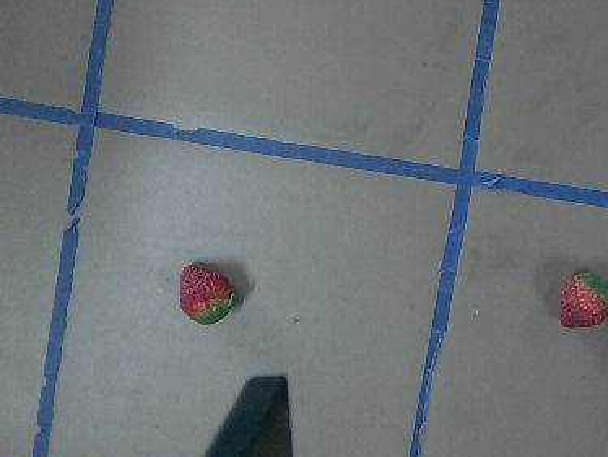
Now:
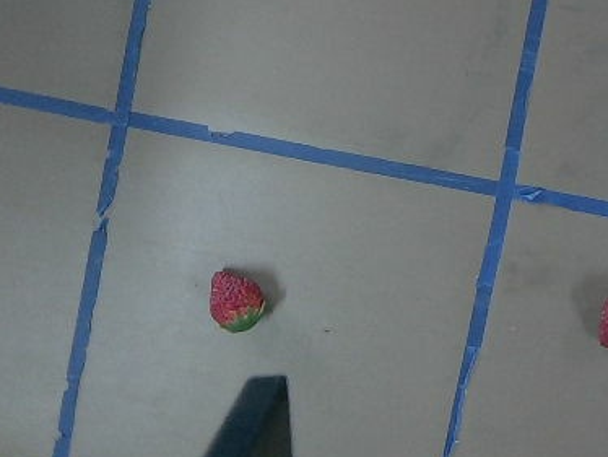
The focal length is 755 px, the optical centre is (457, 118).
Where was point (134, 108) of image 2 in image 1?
[100, 108]
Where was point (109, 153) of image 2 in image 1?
[77, 154]
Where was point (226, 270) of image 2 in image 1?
[195, 264]
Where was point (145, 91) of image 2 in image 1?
[110, 92]
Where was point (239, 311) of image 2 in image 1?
[208, 303]
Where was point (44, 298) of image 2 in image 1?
[18, 297]
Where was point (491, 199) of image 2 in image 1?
[452, 187]
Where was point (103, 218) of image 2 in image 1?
[73, 217]
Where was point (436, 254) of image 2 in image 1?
[400, 242]
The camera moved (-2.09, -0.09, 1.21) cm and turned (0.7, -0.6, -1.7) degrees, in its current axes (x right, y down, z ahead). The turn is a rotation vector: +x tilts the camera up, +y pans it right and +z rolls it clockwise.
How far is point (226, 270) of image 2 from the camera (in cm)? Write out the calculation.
Same point in image 1: (195, 264)
Lens distortion: small
With the camera's turn undone = (195, 264) rotated by (-0.7, 0.6, 1.7) degrees = (199, 265)
Parallax in x = 199 - 226 = -27 px
Pixels from centre = 199 - 457 = -258 px
Depth = (focal length * move right - pixels from centre * move ahead) / parallax = (755 * (-2.09) - (-258) * 1.21) / (-27) = (-1577.95 - (-312.18)) / (-27) = -1265.77 / (-27) = 46.9 cm
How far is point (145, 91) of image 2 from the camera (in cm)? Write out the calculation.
Same point in image 1: (110, 92)
Lens distortion: small
With the camera's turn undone = (110, 92) rotated by (-0.7, 0.6, 1.7) degrees = (120, 91)
Parallax in x = 120 - 145 = -25 px
Pixels from centre = 120 - 457 = -337 px
Depth = (focal length * move right - pixels from centre * move ahead) / parallax = (755 * (-2.09) - (-337) * 1.21) / (-25) = (-1577.95 - (-407.77)) / (-25) = -1170.18 / (-25) = 46.8 cm
